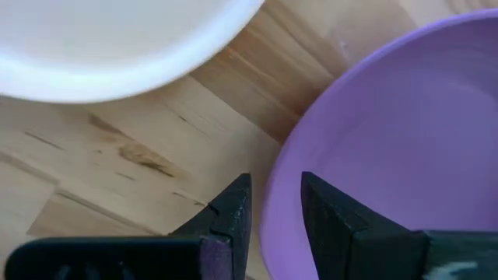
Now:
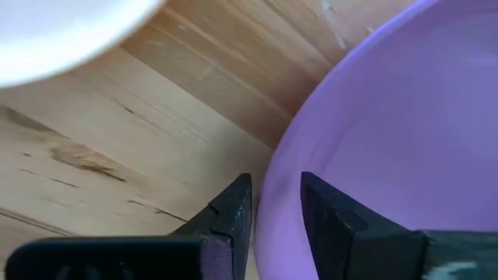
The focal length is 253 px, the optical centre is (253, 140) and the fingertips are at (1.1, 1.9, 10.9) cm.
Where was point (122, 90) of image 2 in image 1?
[180, 103]
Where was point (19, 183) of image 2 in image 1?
[90, 175]
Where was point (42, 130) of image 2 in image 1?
[114, 132]
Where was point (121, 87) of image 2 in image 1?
[180, 101]
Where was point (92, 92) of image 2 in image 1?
[159, 106]
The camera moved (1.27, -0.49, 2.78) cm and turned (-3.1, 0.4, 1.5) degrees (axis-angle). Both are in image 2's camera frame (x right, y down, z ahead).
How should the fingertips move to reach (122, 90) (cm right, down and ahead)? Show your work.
Same point in image 1: (180, 103)
Lens distortion: small
With the camera's turn undone = (180, 103) rotated by (3.1, -0.4, -1.5) degrees = (176, 91)
Disparity in x = 176 - 122 = 54 px
Pixels from centre = 176 - 253 = -77 px
Depth = (focal length * move right - pixels from centre * move ahead) / disparity = (253 * 1.27 - (-77) * 2.78) / 54 = (321.31 - (-214.06)) / 54 = 535.37 / 54 = 9.9 cm
Right of the camera = (x - centre x) * depth / focal length = (122 - 253) * 9.9 / 253 = -5.1 cm
Down from the camera = (y - centre y) * depth / focal length = (90 - 140) * 9.9 / 253 = -2.0 cm
Offset = (right, down, depth) - fingertips = (-5.1, -2.0, 9.9) - (1.1, 1.9, 10.9) = (-6.2, -3.9, -1.0) cm
Is that point where the fingertips would close? no
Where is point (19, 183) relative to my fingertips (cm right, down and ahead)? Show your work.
Same point in image 1: (90, 175)
Lens distortion: small
With the camera's turn undone = (90, 175) rotated by (3.1, -0.4, -1.5) degrees = (89, 166)
Disparity in x = 89 - 19 = 70 px
Pixels from centre = 89 - 253 = -164 px
Depth = (focal length * move right - pixels from centre * move ahead) / disparity = (253 * 1.27 - (-164) * 2.78) / 70 = (321.31 - (-455.92)) / 70 = 777.23 / 70 = 11.1 cm
Right of the camera = (x - centre x) * depth / focal length = (19 - 253) * 11.1 / 253 = -10.3 cm
Down from the camera = (y - centre y) * depth / focal length = (183 - 140) * 11.1 / 253 = 1.9 cm
Offset = (right, down, depth) - fingertips = (-10.3, 1.9, 11.1) - (1.1, 1.9, 10.9) = (-11.4, 0.0, 0.2) cm
Is that point where the fingertips would close? no
